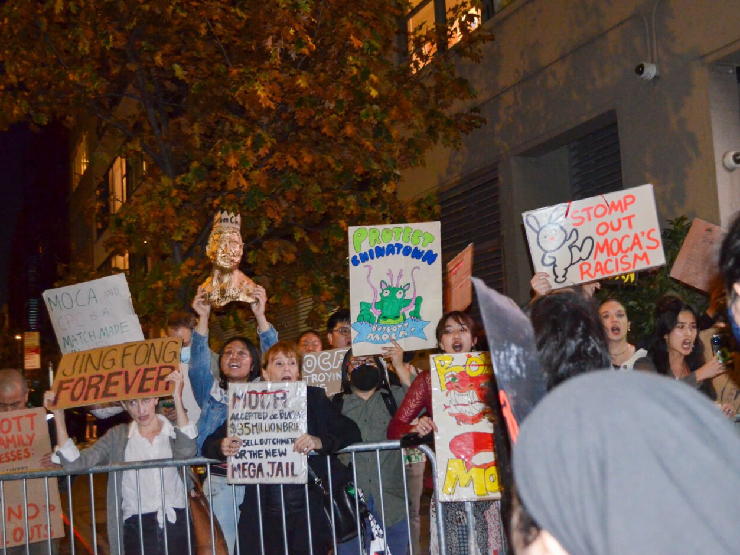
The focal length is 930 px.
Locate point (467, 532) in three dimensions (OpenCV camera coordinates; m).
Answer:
(0.54, 1.41, 5.12)

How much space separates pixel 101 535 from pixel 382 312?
21.6ft

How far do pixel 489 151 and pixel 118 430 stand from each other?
8.71 meters

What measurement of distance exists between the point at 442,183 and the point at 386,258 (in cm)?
783

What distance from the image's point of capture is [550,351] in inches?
116

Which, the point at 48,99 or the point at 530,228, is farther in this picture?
the point at 48,99

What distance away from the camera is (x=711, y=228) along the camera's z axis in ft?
22.1

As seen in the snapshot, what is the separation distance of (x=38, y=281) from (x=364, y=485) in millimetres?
49543

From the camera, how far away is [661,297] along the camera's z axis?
6304 mm

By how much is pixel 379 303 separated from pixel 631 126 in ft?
16.9

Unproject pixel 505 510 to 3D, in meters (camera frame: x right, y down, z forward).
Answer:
(0.49, 0.85, 3.36)

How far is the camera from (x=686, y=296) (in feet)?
26.4

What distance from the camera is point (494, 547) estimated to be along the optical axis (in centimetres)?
500

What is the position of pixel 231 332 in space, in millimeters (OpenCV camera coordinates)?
(-3565, 1406, 24034)

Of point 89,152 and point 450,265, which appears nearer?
point 450,265

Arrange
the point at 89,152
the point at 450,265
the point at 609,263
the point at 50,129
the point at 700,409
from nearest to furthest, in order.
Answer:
the point at 700,409 < the point at 609,263 < the point at 450,265 < the point at 89,152 < the point at 50,129

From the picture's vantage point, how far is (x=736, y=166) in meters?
9.54

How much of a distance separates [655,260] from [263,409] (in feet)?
9.01

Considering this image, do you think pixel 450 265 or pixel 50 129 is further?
pixel 50 129

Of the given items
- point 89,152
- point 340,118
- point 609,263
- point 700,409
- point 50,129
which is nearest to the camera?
point 700,409

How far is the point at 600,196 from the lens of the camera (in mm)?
6458

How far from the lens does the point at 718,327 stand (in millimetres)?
6341

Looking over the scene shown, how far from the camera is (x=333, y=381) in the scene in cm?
786
